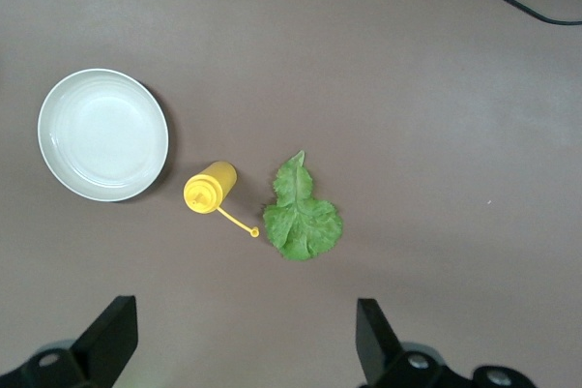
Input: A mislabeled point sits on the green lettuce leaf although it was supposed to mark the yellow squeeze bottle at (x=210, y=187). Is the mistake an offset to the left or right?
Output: right
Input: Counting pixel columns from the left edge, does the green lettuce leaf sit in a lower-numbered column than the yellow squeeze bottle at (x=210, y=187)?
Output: no
